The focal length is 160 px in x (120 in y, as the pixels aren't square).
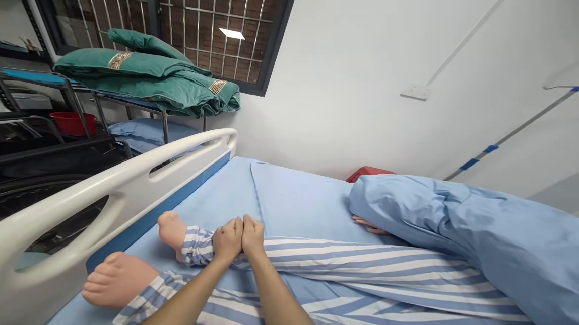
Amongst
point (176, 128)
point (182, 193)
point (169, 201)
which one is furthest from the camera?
point (176, 128)

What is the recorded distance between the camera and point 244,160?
0.935m

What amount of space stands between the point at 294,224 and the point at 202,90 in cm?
99.5

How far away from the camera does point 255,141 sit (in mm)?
1316

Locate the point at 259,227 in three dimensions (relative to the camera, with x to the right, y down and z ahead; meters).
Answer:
(-0.073, 0.205, 0.364)

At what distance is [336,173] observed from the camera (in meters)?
1.557

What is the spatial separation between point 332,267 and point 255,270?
0.709 feet

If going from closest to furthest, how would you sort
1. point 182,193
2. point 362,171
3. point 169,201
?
point 169,201 → point 182,193 → point 362,171

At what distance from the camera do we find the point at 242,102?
122.7 centimetres

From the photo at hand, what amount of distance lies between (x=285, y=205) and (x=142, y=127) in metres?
1.365

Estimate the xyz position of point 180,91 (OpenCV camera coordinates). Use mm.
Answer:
(-547, -478, 696)

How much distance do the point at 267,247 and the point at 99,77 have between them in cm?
136.7

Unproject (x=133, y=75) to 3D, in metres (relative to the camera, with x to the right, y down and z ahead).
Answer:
(-0.780, -0.581, 0.651)

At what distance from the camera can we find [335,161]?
5.001ft

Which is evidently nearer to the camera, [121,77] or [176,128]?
[121,77]

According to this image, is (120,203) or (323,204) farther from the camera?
(323,204)

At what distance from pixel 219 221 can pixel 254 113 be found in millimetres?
1115

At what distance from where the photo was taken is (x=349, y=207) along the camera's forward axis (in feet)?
2.694

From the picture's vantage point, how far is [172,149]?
0.309 meters

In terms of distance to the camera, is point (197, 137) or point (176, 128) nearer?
point (197, 137)

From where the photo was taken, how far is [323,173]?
1528 millimetres

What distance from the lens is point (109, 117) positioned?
4.496 ft

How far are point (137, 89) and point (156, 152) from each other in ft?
2.765
